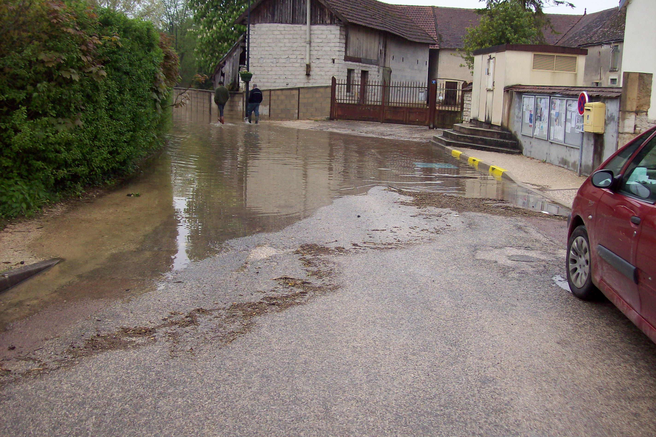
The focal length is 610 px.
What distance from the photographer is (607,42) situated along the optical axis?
37438mm

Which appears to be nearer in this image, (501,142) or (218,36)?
(501,142)

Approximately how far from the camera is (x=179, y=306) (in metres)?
5.19

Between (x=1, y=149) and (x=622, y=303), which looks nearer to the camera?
(x=622, y=303)

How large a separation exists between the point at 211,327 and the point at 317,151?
1284cm

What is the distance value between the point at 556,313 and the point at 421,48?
39382 mm

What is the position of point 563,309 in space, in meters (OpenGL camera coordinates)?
(2.04, -0.79, -5.24)

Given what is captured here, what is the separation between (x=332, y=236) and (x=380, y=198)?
2.80 meters

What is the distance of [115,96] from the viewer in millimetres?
9195

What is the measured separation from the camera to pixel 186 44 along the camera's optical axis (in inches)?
2379

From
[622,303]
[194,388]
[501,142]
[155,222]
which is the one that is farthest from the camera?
[501,142]

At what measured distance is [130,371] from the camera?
3969 millimetres

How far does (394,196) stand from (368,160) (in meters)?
5.28

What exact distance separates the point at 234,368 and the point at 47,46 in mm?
5624

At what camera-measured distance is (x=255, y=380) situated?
152 inches

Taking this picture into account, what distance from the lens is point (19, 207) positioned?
752 centimetres

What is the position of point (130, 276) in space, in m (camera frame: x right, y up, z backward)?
(-1.96, -0.57, -5.99)

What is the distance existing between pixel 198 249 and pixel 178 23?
63.1 m

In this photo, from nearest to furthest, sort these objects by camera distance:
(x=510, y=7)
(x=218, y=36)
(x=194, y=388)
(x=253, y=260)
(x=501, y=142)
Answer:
(x=194, y=388) < (x=253, y=260) < (x=501, y=142) < (x=510, y=7) < (x=218, y=36)

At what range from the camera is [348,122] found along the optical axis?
2872 cm

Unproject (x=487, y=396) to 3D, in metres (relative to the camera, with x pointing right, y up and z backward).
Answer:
(0.97, -1.09, -3.70)

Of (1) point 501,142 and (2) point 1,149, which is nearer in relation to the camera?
(2) point 1,149

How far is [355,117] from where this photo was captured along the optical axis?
29938mm
